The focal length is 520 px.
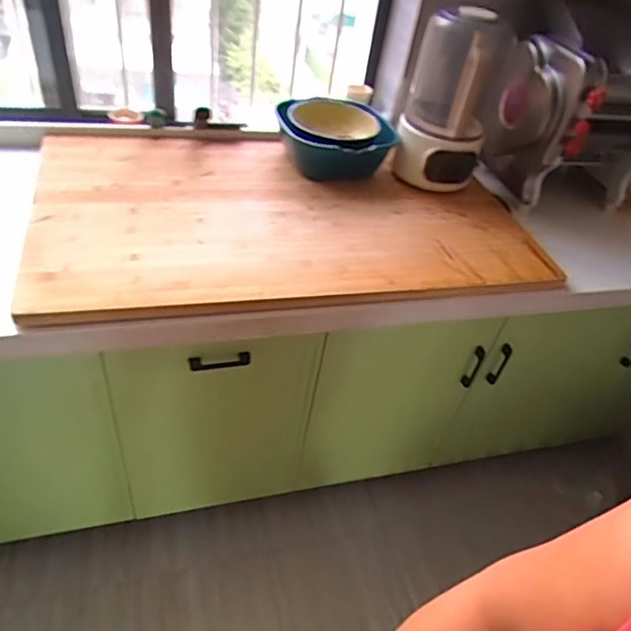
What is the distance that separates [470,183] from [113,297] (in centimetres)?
82.5

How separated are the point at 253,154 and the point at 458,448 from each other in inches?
37.41

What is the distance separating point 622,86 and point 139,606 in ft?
5.019

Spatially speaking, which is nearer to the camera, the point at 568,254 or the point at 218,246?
the point at 218,246

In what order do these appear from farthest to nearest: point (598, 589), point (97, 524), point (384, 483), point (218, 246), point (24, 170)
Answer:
point (384, 483) > point (97, 524) > point (24, 170) > point (218, 246) > point (598, 589)

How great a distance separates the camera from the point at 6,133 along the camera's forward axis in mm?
1039

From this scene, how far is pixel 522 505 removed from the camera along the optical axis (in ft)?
4.911

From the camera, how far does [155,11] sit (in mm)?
1179

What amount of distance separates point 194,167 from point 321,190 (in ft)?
0.876

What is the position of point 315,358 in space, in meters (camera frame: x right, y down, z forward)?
(-0.001, 0.083, 1.002)

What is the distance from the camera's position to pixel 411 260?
0.973 m

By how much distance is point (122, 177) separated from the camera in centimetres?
101.4

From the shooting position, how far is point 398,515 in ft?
4.701

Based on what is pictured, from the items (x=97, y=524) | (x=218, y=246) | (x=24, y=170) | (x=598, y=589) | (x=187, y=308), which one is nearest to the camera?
(x=598, y=589)

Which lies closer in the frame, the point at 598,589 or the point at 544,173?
the point at 598,589

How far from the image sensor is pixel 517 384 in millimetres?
1276

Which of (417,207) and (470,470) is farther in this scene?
(470,470)

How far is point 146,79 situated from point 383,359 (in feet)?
3.101

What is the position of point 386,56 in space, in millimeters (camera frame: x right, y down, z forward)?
(183, -669, 1353)

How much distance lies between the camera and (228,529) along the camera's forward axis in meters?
1.352

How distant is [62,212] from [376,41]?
0.831 m

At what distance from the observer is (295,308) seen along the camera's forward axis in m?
0.866

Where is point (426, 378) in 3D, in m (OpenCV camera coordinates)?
(0.246, 0.140, 1.163)
